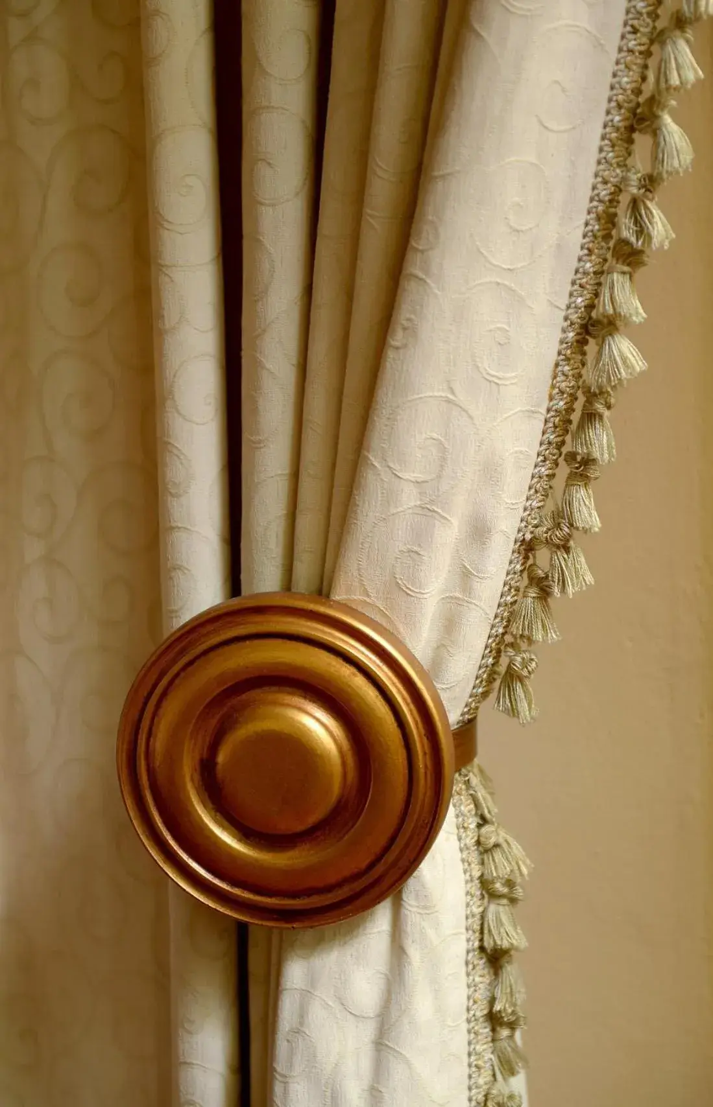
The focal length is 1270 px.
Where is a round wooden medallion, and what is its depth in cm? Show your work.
Position in the image: (284, 758)
Endpoints: (157, 649), (414, 868)
Apparent size = sqrt((414 - 157)^2 + (868 - 649)^2) = 338 px
Physical size: about 11.5 cm
Distance from the camera = focal length * physical size / apparent size = 1270 * 11.5 / 338 = 43.2 cm
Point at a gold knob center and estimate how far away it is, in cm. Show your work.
Position in the image: (278, 763)
Endpoints: (276, 689), (281, 835)
Apparent size = sqrt((281 - 276)^2 + (835 - 689)^2) = 146 px
Physical size: about 5.0 cm
Distance from the camera = focal length * physical size / apparent size = 1270 * 5.0 / 146 = 43.5 cm
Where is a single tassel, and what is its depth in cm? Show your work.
Position in the image: (562, 556)
Endpoints: (547, 515), (575, 591)
Apparent size = sqrt((575 - 547)^2 + (591 - 515)^2) = 81 px
Physical size: about 2.9 cm
Distance from the camera = focal length * physical size / apparent size = 1270 * 2.9 / 81 = 45.5 cm
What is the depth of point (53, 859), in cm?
54.5
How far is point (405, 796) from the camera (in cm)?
42.5
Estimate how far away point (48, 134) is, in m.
0.512
